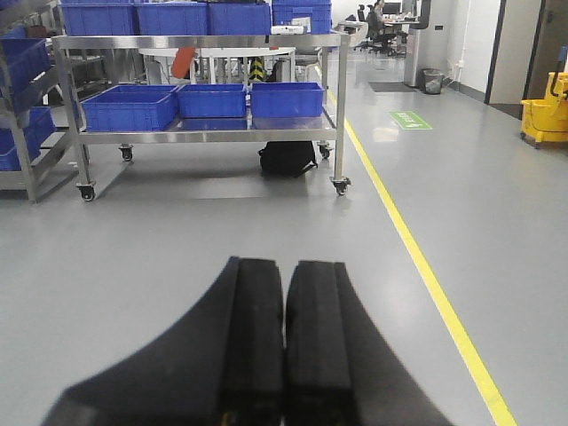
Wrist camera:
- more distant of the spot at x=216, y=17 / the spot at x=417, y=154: The spot at x=417, y=154
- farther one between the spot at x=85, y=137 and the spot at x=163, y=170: The spot at x=163, y=170
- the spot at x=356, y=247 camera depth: 6.4 feet
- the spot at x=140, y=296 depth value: 5.4 feet
